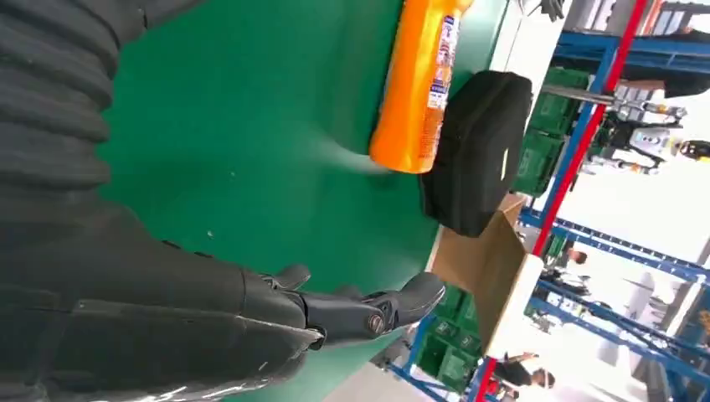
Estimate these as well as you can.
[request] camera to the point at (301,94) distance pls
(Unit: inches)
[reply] 13.3 in.
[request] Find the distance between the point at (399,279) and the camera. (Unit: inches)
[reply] 28.1 in.
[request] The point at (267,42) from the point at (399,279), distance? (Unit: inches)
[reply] 21.0 in.
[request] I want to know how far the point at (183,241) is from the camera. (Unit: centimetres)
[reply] 29.3 cm.
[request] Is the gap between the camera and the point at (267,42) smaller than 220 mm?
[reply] Nope.
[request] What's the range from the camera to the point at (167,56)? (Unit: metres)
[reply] 0.233 m.
